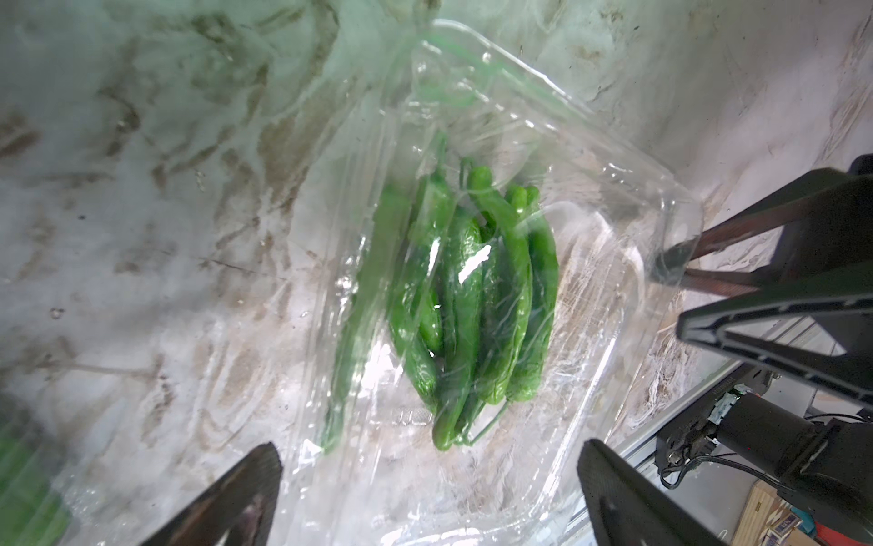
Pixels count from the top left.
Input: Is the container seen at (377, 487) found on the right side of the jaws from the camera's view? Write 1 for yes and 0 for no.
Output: 0
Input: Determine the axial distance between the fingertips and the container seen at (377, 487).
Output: 5.1 cm
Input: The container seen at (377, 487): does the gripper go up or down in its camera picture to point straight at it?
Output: down
